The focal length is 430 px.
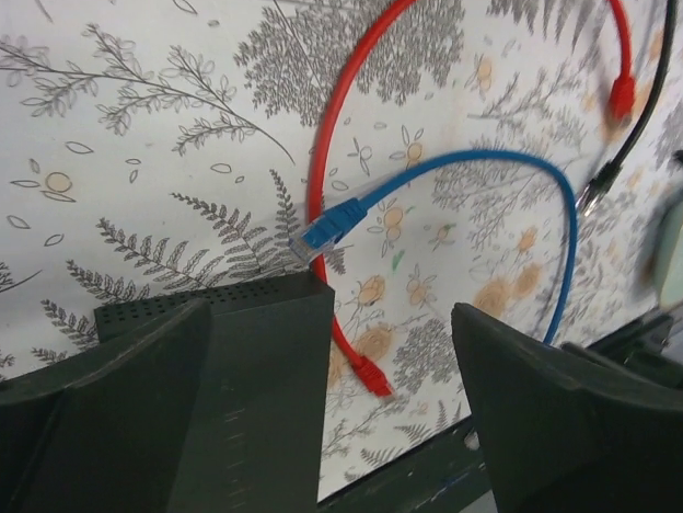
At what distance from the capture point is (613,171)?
0.317 meters

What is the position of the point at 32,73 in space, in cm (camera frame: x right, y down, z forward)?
(-9.9, -5.8, 13.4)

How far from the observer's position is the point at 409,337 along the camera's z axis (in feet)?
0.928

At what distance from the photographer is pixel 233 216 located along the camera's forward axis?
188mm

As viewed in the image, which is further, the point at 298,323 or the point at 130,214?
the point at 298,323

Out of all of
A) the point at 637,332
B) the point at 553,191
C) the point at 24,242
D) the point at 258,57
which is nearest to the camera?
the point at 24,242

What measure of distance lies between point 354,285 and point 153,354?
14.6 cm

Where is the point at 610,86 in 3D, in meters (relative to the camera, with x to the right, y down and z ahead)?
(0.189, -0.120, 0.302)

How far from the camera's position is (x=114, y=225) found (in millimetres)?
163

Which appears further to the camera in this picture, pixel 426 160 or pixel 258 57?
pixel 426 160

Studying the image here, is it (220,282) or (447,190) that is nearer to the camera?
(220,282)

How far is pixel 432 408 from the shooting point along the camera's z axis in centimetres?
32.9

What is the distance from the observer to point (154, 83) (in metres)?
0.154

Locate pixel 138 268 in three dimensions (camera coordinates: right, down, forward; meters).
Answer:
(-0.083, 0.005, 0.174)

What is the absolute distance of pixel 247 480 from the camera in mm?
215

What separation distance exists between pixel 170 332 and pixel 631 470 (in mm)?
104

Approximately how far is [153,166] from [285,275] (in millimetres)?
79

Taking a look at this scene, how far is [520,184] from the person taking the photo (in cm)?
28.8

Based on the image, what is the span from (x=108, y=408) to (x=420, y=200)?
0.195 meters

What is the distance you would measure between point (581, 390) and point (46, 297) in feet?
0.576

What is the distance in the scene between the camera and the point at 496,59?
0.778 ft

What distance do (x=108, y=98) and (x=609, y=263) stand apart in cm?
42.3

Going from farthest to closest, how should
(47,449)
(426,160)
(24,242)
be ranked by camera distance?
(426,160), (24,242), (47,449)
